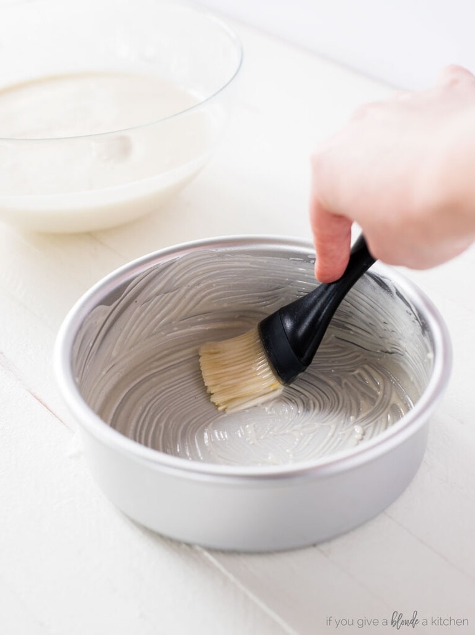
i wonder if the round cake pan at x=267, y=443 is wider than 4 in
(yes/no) yes
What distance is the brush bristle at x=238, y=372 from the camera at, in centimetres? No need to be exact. 47 cm
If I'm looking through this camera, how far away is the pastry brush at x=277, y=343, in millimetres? 468 mm
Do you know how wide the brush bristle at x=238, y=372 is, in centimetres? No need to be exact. 3 cm
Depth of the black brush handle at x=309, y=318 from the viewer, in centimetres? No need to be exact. 46 cm
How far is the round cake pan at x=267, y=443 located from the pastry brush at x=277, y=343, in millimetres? 43 mm
